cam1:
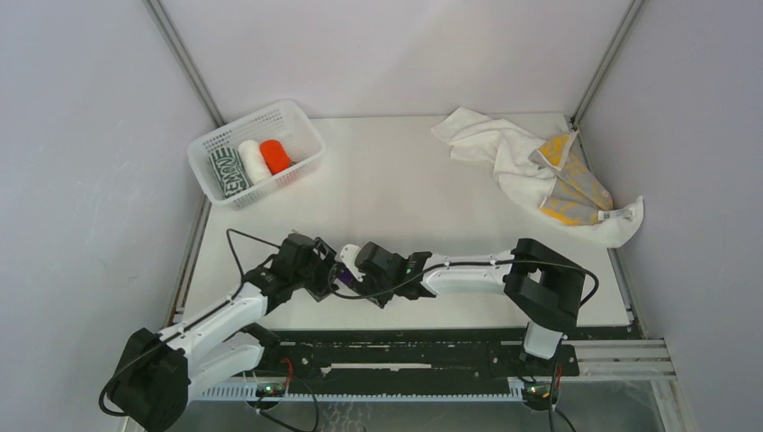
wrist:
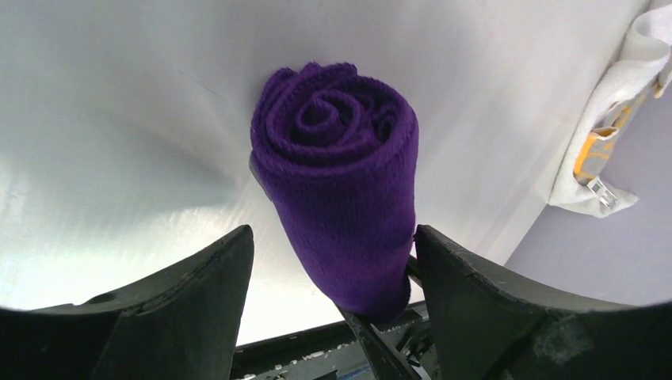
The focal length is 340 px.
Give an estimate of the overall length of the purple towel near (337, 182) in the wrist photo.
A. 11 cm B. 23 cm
A
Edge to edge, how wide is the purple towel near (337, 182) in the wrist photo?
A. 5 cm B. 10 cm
A
